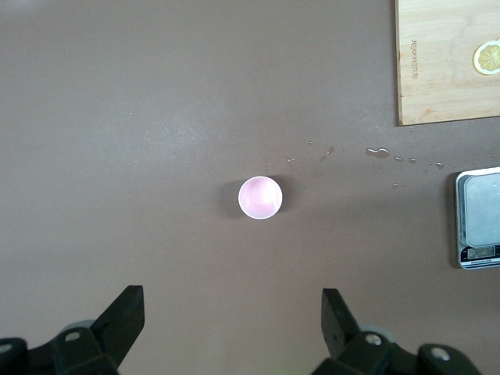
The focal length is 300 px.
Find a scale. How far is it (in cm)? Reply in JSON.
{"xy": [476, 187], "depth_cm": 57.2}
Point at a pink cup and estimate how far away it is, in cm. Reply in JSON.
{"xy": [261, 195], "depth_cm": 61.5}
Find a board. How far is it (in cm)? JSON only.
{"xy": [440, 33], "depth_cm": 55.9}
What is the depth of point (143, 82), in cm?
58.7
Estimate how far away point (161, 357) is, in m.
0.67
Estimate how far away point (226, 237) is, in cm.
63.0
